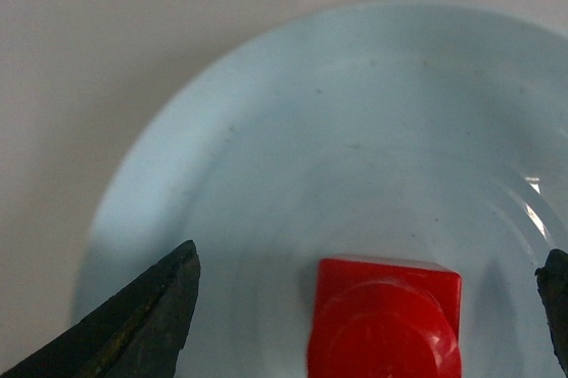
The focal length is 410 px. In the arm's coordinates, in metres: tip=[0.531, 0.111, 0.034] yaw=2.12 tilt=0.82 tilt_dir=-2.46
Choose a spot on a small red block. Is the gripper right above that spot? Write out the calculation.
Small red block: at (384, 330)
Spot straight below the gripper: (372, 262)
Error right in the image ≈ 0.004 m
Error up in the image ≈ -0.014 m
Image right, in the arm's axes = (cos(yaw), sin(yaw)) = (cos(2.12), sin(2.12)) = (-0.522, 0.853)
Image up, in the arm's axes = (-sin(yaw), cos(yaw)) = (-0.853, -0.522)
Move = error right · image right + error up · image up = 0.004 · (-0.522, 0.853) + (-0.014) · (-0.853, -0.522) = (0.010, 0.011) m
Target = tip + move = (0.531, 0.111) + (0.010, 0.011) = (0.541, 0.122) m
Length of the move = √(0.010² + 0.011²) = 0.015 m
Lined up (within 0.02 m)? 0.015 < 0.02, so yes
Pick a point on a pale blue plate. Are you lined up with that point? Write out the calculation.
Pale blue plate: at (356, 114)
Spot straight below the gripper: (372, 262)
Error right in the image ≈ -0.005 m
Error up in the image ≈ 0.048 m
Image right, in the arm's axes = (cos(yaw), sin(yaw)) = (cos(2.12), sin(2.12)) = (-0.522, 0.853)
Image up, in the arm's axes = (-sin(yaw), cos(yaw)) = (-0.853, -0.522)
Move = error right · image right + error up · image up = -0.005 · (-0.522, 0.853) + 0.048 · (-0.853, -0.522) = (-0.038, -0.029) m
Target = tip + move = (0.531, 0.111) + (-0.038, -0.029) = (0.493, 0.082) m
Length of the move = √((-0.038)² + (-0.029)²) = 0.048 m
Lined up (within 0.02 m)? 0.048 ≥ 0.02, so no
